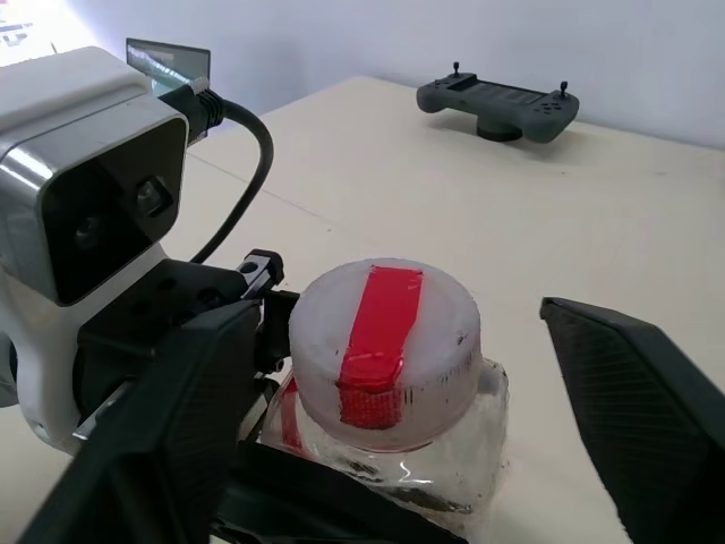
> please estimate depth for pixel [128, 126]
9.4cm.
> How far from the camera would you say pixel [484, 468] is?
9.5cm.
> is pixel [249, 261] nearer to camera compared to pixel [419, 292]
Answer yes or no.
No.
